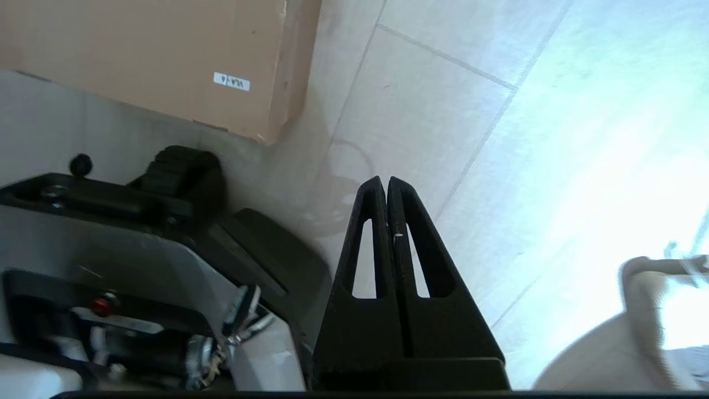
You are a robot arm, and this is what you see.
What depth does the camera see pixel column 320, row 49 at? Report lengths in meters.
0.486 meters
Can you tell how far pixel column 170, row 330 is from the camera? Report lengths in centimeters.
46.9 centimeters
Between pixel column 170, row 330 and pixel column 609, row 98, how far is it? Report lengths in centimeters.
65.4 centimeters
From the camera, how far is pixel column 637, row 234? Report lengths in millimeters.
533 millimeters
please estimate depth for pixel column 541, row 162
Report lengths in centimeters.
50.6 centimeters
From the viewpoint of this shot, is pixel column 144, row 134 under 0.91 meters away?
yep
